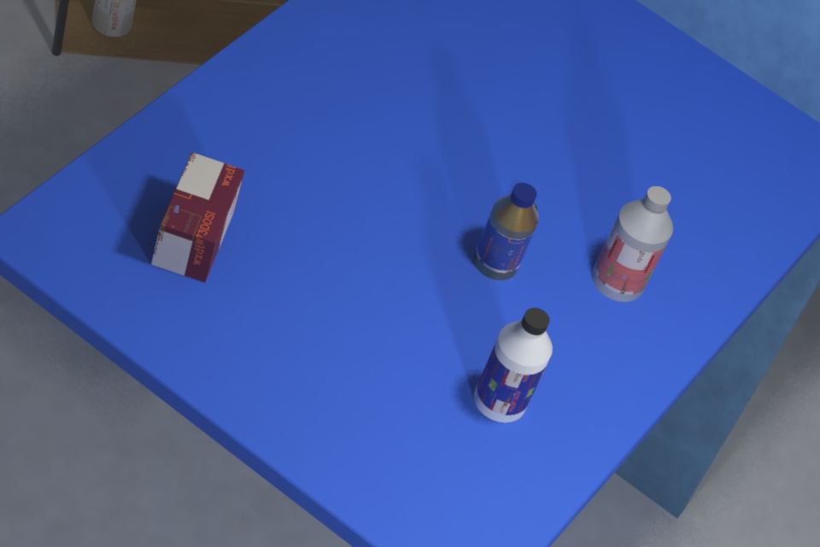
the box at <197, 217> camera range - 2.54 m
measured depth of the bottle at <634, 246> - 2.64 m
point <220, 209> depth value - 2.56 m
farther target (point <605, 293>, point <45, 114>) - point <45, 114>
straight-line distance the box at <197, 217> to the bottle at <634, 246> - 0.54 m
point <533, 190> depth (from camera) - 2.62 m
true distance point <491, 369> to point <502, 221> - 0.21 m
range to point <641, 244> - 2.63 m
